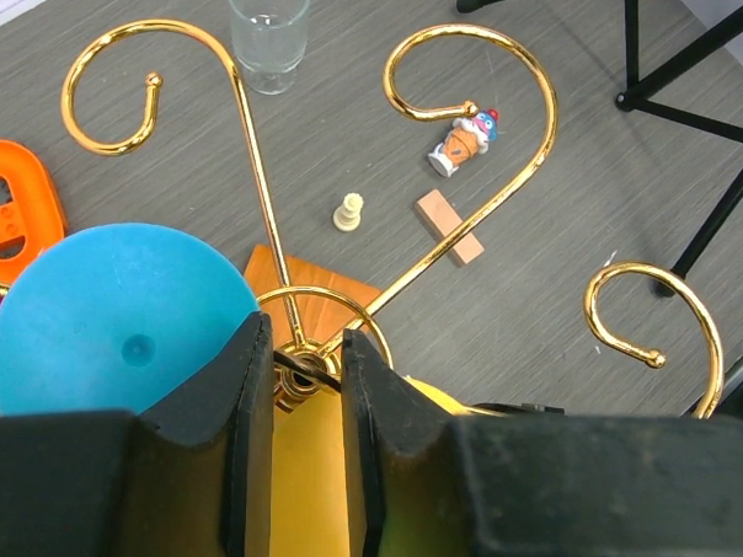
For this image, determine the depth of the chess pawn.
1) 26cm 2) 47cm
Answer:
2
Relative to my gripper, is the chess pawn on the left or the right?
1) right 2) left
Answer:
1
